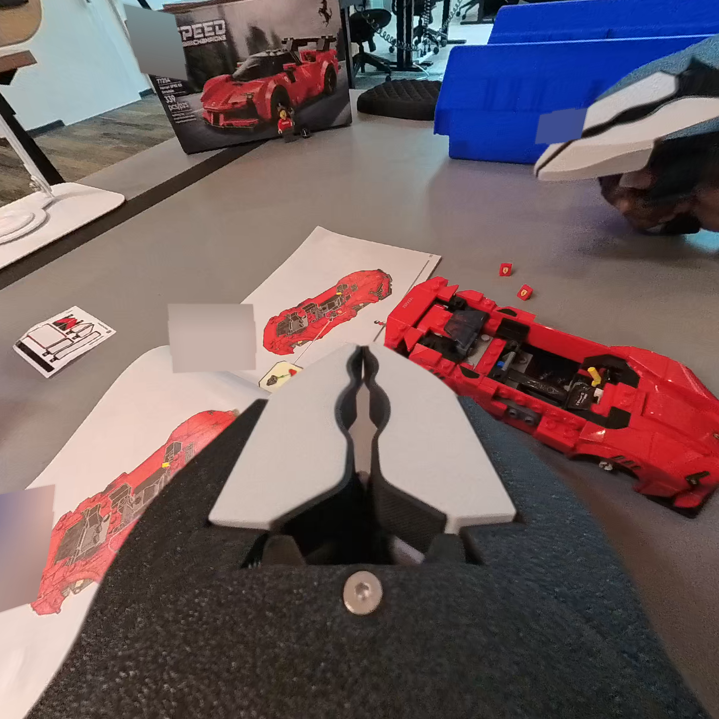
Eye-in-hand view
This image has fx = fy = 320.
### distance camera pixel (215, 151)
approx. 0.505m

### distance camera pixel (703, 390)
approx. 0.147m

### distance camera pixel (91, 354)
approx. 0.243m

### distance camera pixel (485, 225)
approx. 0.300m

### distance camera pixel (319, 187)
approx. 0.385m

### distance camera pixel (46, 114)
approx. 3.311m

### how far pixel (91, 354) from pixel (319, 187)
approx. 0.286m

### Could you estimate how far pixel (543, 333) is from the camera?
approx. 0.182m

